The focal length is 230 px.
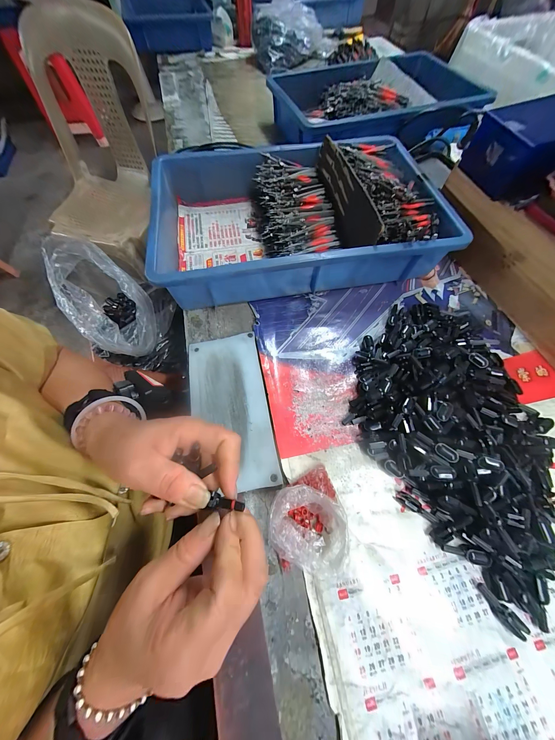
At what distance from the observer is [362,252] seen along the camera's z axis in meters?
0.30

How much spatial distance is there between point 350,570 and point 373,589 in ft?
0.08

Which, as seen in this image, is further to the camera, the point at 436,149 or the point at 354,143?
the point at 436,149

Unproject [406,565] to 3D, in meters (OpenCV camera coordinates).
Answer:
(0.129, 0.196, 0.234)

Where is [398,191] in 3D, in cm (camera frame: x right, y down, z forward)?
(17.5, -25.9, 33.8)

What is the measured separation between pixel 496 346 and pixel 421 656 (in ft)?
1.19

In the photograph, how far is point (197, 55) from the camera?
2.770 ft

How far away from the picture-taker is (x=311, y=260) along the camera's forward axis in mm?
298

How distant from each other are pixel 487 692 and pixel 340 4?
1.69 m

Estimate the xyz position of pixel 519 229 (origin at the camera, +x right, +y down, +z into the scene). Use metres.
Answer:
(0.320, -0.186, 0.309)

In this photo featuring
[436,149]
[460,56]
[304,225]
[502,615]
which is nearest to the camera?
[502,615]

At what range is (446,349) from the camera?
1.019 ft

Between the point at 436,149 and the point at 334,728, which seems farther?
the point at 436,149

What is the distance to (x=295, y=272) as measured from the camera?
317 millimetres

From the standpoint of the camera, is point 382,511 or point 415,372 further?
point 415,372

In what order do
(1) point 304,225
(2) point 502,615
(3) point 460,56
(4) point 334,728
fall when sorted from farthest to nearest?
(3) point 460,56
(1) point 304,225
(2) point 502,615
(4) point 334,728

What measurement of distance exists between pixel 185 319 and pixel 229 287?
92 mm

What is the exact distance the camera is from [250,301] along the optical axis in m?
0.36

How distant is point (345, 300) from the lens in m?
0.37

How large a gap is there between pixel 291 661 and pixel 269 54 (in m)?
1.41

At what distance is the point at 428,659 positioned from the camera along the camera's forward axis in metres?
0.21

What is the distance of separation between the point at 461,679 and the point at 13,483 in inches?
15.69

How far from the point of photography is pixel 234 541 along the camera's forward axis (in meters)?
0.15
